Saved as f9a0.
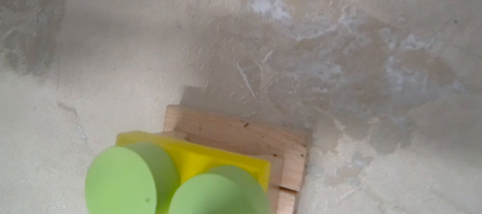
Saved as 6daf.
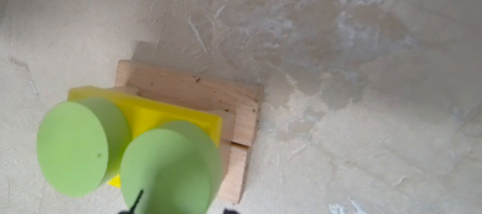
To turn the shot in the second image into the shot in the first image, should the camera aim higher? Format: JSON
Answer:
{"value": "yes"}
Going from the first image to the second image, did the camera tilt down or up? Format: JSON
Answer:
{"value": "down"}
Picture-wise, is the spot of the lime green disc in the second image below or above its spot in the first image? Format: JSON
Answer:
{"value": "above"}
